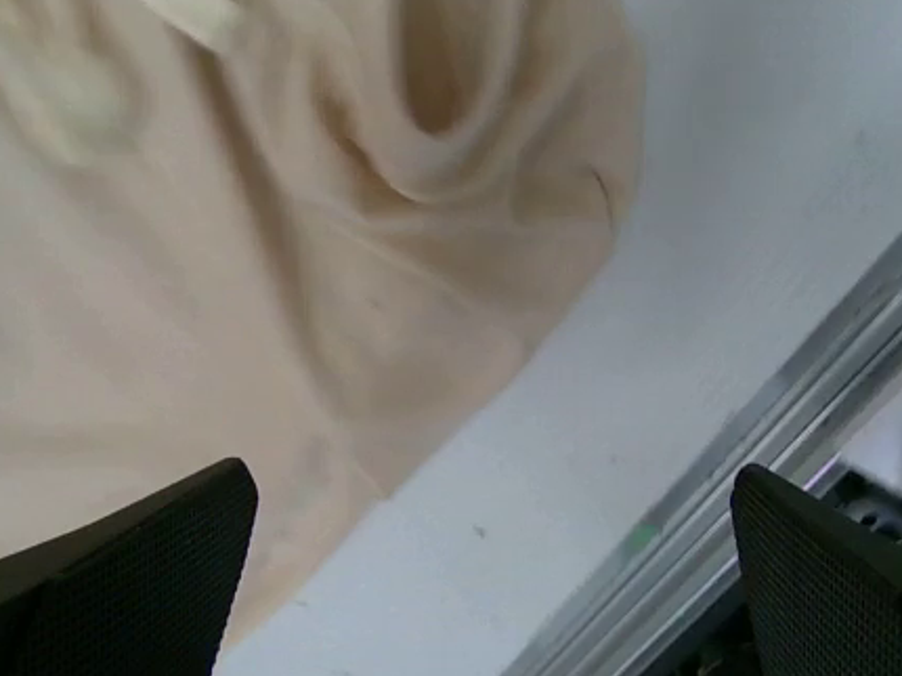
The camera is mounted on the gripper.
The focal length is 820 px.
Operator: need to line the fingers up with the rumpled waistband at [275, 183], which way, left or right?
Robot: left
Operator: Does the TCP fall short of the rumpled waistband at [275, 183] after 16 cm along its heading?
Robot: No.
